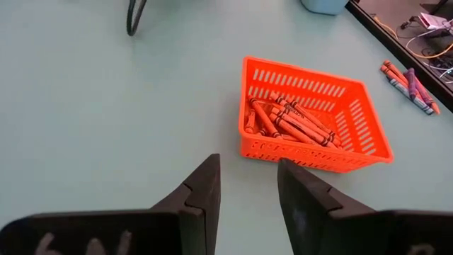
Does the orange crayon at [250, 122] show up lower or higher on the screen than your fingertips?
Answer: higher
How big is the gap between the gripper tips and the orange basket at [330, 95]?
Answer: 22.2 cm
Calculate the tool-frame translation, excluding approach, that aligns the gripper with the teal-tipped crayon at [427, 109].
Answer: right 29.6 cm, then down 4.1 cm
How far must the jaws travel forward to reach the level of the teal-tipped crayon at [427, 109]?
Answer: 24.6 cm
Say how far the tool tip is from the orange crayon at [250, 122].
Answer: 13.1 cm
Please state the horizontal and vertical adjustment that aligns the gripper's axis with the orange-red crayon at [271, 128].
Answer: right 3.6 cm, then down 3.4 cm
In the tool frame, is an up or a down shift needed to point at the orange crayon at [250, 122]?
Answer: down
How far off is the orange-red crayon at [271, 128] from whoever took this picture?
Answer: 25.4 cm
